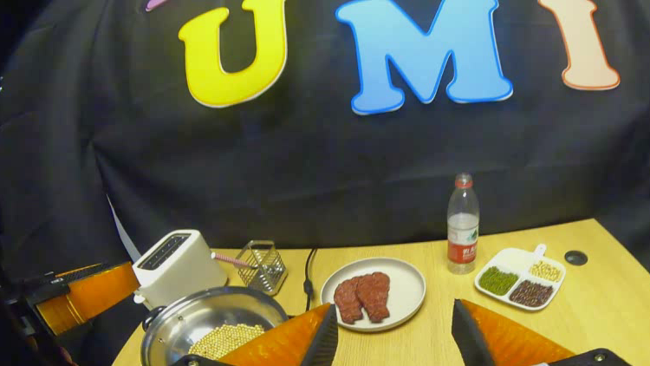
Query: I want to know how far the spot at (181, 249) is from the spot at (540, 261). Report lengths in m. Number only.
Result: 0.709
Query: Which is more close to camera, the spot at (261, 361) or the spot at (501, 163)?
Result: spot at (261, 361)
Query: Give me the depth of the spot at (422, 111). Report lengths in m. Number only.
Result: 0.504
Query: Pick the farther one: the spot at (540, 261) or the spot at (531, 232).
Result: spot at (531, 232)
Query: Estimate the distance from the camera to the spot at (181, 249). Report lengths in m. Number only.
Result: 0.485
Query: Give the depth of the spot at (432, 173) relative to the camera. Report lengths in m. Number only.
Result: 0.549
